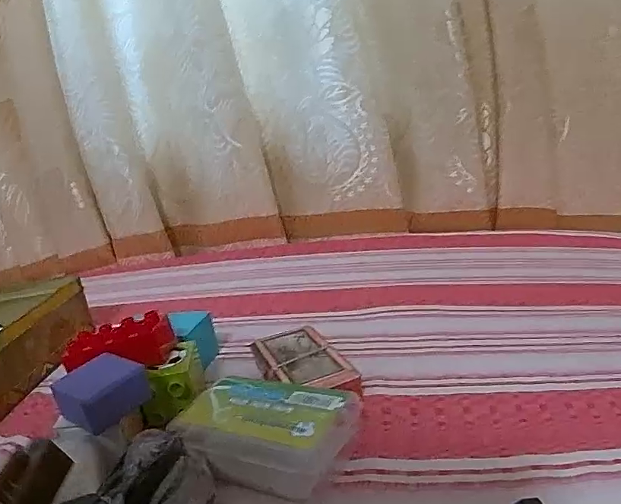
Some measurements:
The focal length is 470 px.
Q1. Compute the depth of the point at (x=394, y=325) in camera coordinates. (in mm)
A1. Approximately 321 mm.

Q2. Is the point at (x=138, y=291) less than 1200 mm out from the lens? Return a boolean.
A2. true

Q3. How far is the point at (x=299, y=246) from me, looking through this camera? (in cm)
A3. Roughly 56.9 cm.

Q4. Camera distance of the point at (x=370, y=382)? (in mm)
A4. It's about 252 mm away.

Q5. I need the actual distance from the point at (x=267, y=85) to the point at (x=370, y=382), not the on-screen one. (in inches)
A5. approx 16.3 in

